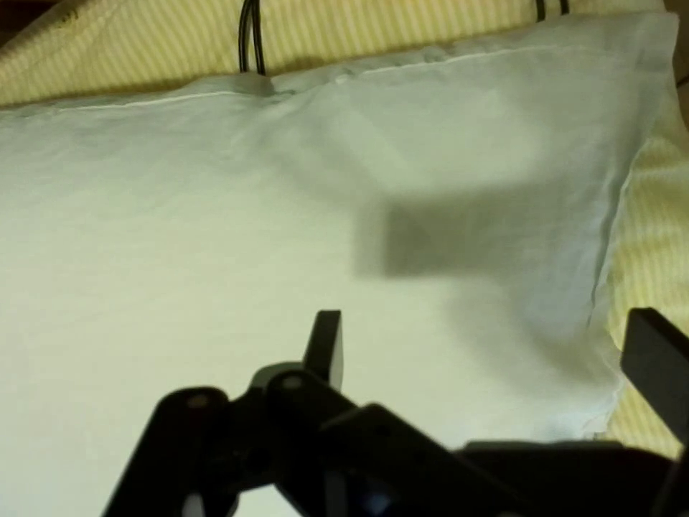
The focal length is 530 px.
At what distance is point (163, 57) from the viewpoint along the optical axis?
403 mm

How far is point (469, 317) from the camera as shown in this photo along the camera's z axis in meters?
0.273

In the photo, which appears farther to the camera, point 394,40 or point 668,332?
point 394,40

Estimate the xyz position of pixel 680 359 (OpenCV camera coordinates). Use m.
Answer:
(0.083, 0.025, 0.123)

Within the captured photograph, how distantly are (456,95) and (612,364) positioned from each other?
0.158m

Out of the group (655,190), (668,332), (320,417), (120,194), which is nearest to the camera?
(320,417)

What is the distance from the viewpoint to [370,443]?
88mm

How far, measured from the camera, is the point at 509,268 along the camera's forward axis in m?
0.261

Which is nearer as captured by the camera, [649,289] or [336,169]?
[336,169]

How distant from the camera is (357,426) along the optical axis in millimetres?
93

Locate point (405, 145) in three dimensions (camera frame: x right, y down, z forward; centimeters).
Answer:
(2.9, -5.3, 24.6)

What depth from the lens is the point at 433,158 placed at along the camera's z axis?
24.7 centimetres

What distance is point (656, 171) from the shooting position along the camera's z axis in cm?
35.4

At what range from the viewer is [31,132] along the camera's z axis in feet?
0.957

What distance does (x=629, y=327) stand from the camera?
15.2 centimetres

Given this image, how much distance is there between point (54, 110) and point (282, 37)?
161mm

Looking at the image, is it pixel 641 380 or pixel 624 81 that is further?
pixel 624 81

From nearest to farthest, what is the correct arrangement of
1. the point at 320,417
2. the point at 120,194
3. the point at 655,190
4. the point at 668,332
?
the point at 320,417
the point at 668,332
the point at 120,194
the point at 655,190

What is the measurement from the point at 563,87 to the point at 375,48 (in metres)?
0.163

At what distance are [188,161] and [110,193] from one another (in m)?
0.055

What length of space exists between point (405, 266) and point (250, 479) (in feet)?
0.551

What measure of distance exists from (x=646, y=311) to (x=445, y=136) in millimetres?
129

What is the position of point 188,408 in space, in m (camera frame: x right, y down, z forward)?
(-0.031, 0.030, 0.107)
